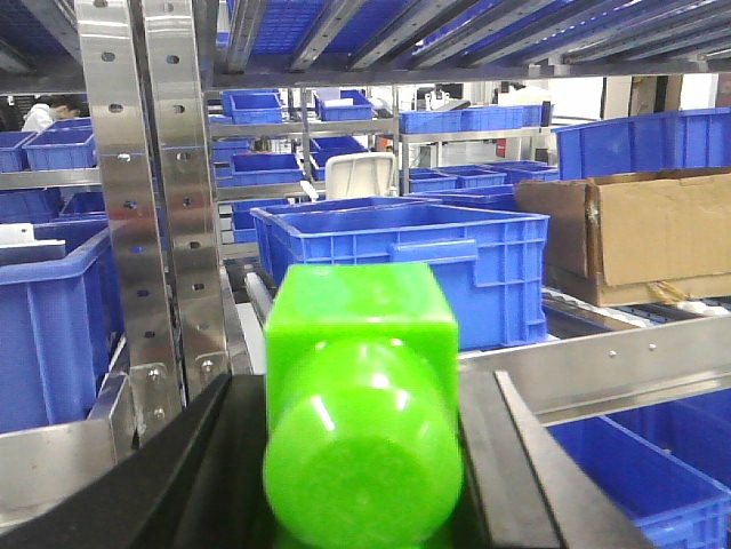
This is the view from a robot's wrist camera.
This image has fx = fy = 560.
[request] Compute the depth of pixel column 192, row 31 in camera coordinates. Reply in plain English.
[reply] In this image, the depth of pixel column 192, row 31 is roughly 60 cm.
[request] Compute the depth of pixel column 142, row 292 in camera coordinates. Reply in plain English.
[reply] In this image, the depth of pixel column 142, row 292 is roughly 63 cm.
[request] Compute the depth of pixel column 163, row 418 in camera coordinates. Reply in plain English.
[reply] In this image, the depth of pixel column 163, row 418 is roughly 71 cm.
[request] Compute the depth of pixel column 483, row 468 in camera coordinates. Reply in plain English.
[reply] In this image, the depth of pixel column 483, row 468 is roughly 8 cm.
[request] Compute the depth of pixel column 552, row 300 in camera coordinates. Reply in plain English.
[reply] In this image, the depth of pixel column 552, row 300 is roughly 84 cm.
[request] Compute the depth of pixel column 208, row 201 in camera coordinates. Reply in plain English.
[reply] In this image, the depth of pixel column 208, row 201 is roughly 65 cm.
